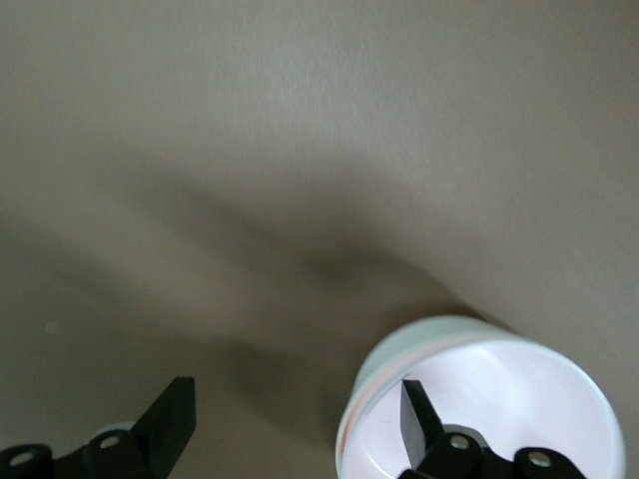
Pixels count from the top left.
What's the range from the camera to the bowl at (520,398)? Answer: I'd say 7.9 inches.
Estimate the camera's range to the point at (39,331). Answer: About 8.3 inches from the camera.
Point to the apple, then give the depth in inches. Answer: No apple in view, so I can't say.
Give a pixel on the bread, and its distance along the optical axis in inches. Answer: I can't tell, because I don't see any bread.
